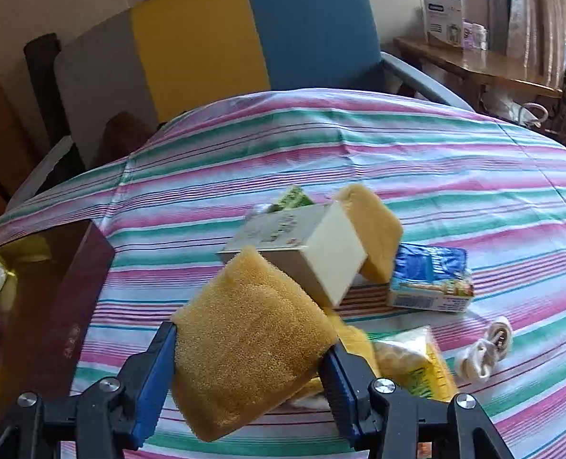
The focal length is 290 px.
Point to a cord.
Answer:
[486, 346]

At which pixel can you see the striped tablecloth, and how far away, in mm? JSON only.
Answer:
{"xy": [414, 145], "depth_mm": 388}

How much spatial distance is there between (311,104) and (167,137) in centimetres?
23.6

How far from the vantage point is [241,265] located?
121 mm

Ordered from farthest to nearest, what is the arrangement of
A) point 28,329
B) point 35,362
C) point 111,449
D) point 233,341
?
point 28,329 → point 35,362 → point 233,341 → point 111,449

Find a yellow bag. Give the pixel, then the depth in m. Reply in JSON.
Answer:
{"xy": [414, 360], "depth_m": 0.168}

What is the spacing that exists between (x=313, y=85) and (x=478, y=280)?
2.557 ft

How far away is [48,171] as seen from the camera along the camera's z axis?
0.730m

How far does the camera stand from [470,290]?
19.7cm

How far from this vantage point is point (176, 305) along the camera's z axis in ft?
0.823

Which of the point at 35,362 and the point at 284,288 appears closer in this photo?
the point at 284,288

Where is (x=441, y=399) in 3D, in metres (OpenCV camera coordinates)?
(0.103, 0.102, 0.141)

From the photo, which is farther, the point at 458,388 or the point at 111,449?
the point at 458,388

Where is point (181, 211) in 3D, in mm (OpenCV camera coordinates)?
(-125, -24, 349)

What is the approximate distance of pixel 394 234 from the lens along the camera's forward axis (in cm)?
23.3

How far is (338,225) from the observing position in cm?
18.7

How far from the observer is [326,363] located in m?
0.097

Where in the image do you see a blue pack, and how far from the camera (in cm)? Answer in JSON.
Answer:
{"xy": [430, 279], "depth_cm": 21.1}

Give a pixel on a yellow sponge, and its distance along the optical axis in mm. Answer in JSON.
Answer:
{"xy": [247, 336], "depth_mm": 104}

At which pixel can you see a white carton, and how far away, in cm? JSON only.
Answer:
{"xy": [295, 245], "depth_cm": 17.1}

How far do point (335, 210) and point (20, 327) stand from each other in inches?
15.62

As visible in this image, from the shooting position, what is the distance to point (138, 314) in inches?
9.67

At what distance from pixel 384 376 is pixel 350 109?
375mm
